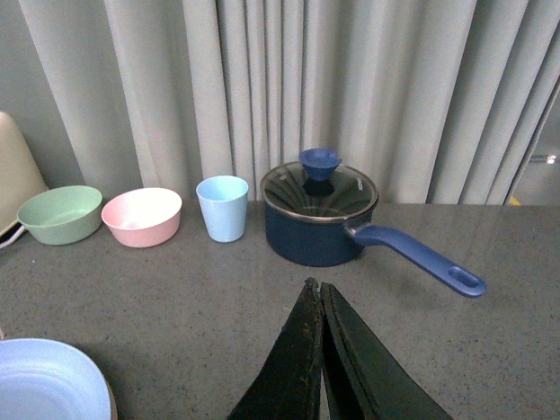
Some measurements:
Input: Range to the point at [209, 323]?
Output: 418 millimeters.
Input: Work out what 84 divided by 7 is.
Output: 84 divided by 7 is 12.
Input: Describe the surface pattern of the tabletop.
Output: The tabletop is a dark grey-brown with a fine, speckled texture.
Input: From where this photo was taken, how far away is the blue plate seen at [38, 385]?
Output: 334 millimeters.
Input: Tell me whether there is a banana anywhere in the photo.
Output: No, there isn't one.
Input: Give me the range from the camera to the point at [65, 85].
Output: 539 millimeters.
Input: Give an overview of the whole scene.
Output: A dark tabletop stands in front of pale grey curtains, with a row of kitchenware along its back edge. The row includes a green bowl, a pink bowl, a light blue cup and a dark blue lidded pan, and part of a pale plate shows at the lower left. A dark, pointed gripper reaches in from the bottom of the view.
